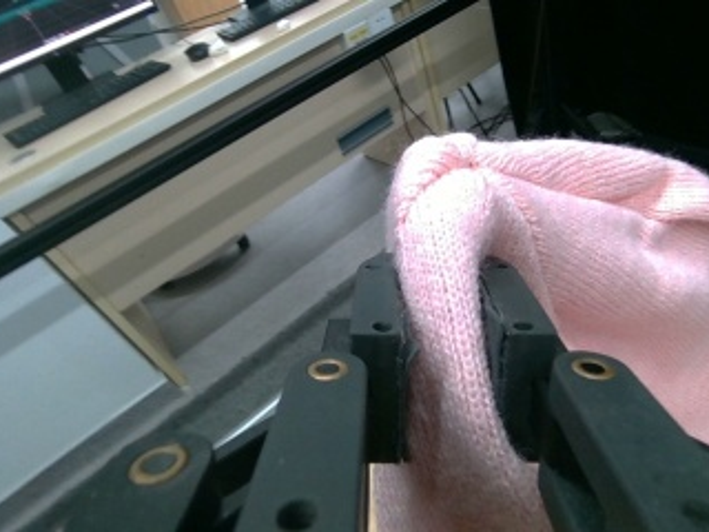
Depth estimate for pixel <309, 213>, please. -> ~195cm
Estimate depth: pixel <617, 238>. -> ~14cm
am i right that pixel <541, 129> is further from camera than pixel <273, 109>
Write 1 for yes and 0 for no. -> 1
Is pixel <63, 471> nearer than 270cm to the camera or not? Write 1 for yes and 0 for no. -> 1
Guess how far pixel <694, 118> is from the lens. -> ~123cm
